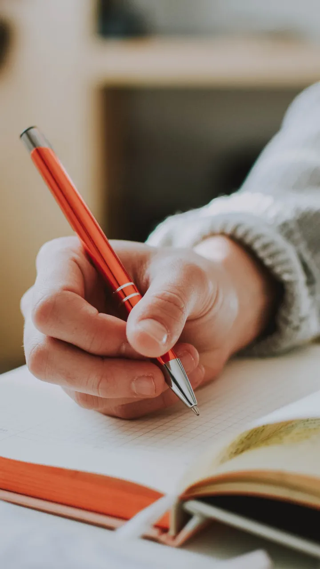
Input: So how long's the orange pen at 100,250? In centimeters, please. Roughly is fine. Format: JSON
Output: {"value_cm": 13}
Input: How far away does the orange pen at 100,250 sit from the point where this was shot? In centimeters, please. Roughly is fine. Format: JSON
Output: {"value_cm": 33}
